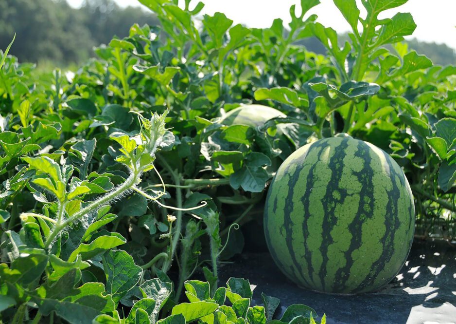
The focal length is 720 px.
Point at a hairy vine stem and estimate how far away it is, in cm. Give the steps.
Pixel: (93, 206)
Endpoints: (44, 243), (139, 175)
Apparent size = sqrt((139 - 44)^2 + (243 - 175)^2) = 117 px
Real size: about 15.6 cm
Depth = focal length * real size / apparent size = 720 * 15.6 / 117 = 96.0 cm
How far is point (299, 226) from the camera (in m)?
1.177
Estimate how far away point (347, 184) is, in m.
1.169
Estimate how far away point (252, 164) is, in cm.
129.6
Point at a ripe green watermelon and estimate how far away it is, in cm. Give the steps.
Pixel: (340, 217)
Endpoints: (328, 139), (351, 293)
Apparent size = sqrt((351 - 328)^2 + (293 - 139)^2) = 156 px
Real size: about 25.5 cm
Depth = focal length * real size / apparent size = 720 * 25.5 / 156 = 117.7 cm
